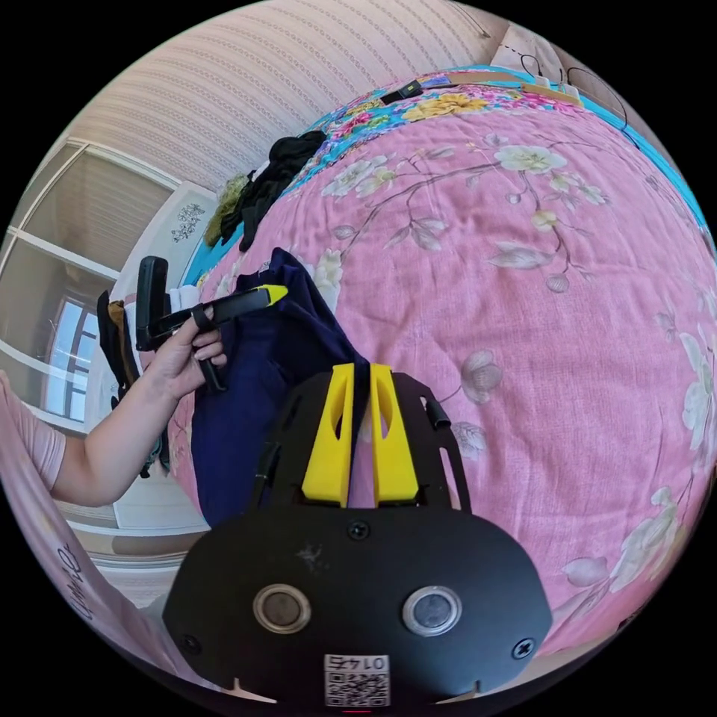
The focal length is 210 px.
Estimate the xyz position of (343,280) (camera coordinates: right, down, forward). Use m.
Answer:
(-0.018, -0.098, 0.227)

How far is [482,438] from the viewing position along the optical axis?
0.121 m

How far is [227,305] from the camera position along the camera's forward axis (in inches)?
8.34

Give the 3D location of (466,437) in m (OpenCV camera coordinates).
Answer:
(0.072, 0.048, 0.126)

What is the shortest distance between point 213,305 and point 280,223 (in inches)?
11.38

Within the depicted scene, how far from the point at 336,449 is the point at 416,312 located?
137 millimetres

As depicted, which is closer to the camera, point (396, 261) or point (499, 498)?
point (499, 498)

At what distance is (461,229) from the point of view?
0.161 meters

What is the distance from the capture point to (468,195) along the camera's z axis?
15.8cm

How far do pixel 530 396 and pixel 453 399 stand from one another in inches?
2.12

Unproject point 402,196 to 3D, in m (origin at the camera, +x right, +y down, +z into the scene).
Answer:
(0.053, -0.206, 0.202)

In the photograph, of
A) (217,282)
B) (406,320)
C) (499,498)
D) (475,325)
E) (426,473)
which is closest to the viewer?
(426,473)

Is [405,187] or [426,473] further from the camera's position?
[405,187]

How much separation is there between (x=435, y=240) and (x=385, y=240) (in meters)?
0.058

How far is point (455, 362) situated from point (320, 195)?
0.385m

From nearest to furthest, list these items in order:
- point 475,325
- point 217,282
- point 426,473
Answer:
point 426,473 < point 475,325 < point 217,282

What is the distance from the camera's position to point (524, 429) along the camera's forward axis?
106 mm

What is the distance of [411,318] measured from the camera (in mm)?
172

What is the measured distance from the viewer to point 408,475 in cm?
6.3

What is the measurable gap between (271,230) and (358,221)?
0.278m

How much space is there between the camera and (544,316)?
11.2 centimetres

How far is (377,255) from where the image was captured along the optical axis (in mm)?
207

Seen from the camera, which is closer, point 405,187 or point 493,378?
point 493,378
